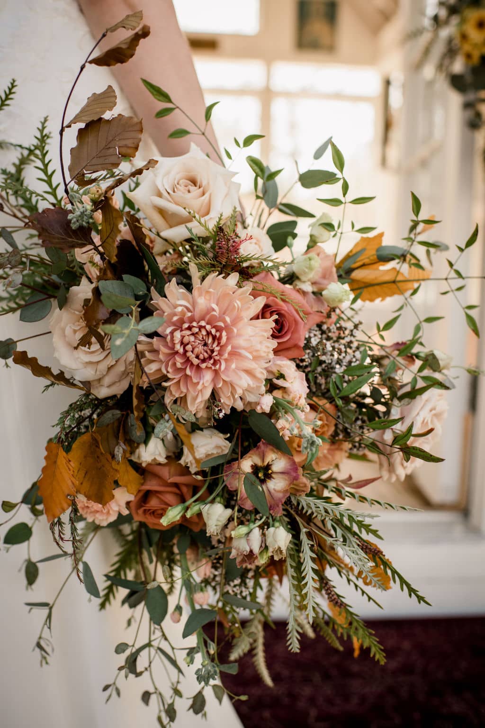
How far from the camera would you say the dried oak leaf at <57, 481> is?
53.4 centimetres
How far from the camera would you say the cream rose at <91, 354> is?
54.7 centimetres
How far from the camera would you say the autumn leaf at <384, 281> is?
68.5 centimetres
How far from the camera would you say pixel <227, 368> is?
51.7 centimetres
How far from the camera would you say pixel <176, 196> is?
55.9 centimetres
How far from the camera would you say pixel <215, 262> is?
56.1 centimetres
